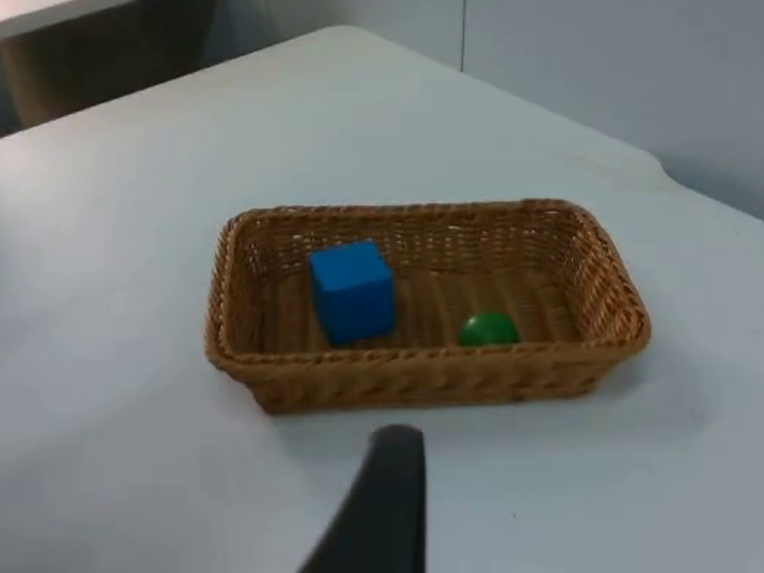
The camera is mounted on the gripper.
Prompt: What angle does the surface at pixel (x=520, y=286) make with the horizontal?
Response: approximately 1°

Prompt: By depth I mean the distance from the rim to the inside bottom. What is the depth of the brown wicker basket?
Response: approximately 0.056 metres

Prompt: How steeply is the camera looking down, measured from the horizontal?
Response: approximately 39°

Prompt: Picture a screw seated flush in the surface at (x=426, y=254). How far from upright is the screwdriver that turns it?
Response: approximately 69°

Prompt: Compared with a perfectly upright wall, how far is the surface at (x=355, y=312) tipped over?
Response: approximately 1°

